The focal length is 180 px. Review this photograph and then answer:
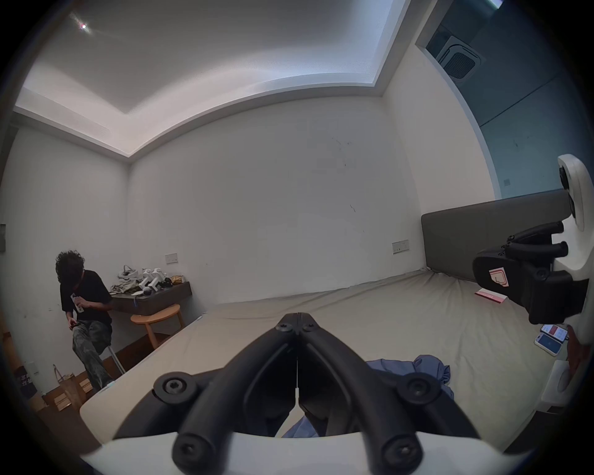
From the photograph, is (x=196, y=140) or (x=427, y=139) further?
(x=196, y=140)

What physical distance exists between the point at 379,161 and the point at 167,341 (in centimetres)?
213.4

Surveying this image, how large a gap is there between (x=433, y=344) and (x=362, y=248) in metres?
1.005

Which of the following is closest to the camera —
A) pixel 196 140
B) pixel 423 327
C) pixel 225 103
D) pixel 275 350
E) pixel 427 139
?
pixel 275 350

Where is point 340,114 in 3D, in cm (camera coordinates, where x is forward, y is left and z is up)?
(140.3, -41.9, 120.2)

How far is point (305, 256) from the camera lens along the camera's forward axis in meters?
1.432

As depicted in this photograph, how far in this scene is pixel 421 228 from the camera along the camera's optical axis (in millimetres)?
1371

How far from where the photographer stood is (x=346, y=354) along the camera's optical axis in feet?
0.212

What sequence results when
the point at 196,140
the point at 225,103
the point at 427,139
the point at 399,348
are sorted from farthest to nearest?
the point at 196,140 > the point at 225,103 > the point at 427,139 > the point at 399,348

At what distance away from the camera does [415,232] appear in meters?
1.377

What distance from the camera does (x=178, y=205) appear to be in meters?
1.488

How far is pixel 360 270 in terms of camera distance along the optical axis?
141.0cm

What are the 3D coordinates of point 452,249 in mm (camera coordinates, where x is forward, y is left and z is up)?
(969, -1146, -84)

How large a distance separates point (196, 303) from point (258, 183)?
1.310 meters

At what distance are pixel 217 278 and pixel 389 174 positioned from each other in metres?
1.836

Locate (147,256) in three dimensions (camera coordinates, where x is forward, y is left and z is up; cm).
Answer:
(151.6, 169.8, -20.6)

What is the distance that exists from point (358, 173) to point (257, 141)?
0.962 meters

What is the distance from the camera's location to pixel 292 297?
140.3cm

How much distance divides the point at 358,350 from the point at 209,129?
216.9cm

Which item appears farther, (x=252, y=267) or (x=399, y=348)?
(x=252, y=267)

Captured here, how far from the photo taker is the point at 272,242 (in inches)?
56.85

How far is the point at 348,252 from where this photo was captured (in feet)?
4.643

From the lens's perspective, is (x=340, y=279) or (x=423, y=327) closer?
(x=423, y=327)
